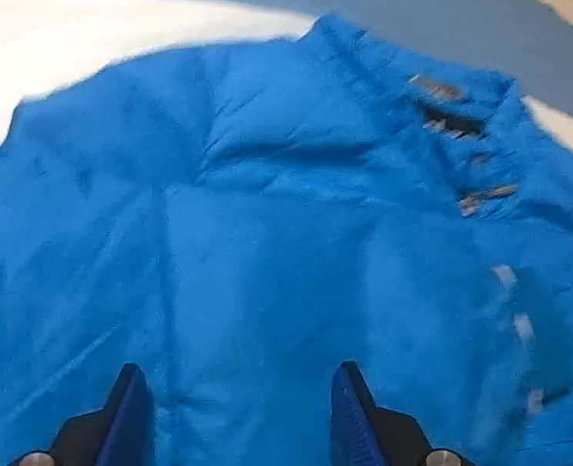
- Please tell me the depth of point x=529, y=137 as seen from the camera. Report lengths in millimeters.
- Relative to the camera, point x=529, y=137 sits at a depth of 342 mm.
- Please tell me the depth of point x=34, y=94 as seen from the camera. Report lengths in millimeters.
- Relative to the camera, point x=34, y=94 sits at a depth of 229 mm.
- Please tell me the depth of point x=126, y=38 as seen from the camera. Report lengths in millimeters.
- Relative to the camera, point x=126, y=38 sits at a depth of 271 mm.
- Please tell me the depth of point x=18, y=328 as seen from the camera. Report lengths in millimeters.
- Relative to the camera, point x=18, y=328 sits at a depth of 142 mm.
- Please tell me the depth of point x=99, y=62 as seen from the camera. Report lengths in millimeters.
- Relative to the camera, point x=99, y=62 sits at a depth of 254 mm.
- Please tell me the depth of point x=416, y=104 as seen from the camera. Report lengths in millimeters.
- Relative to the camera, point x=416, y=104 sits at a depth of 308 mm.
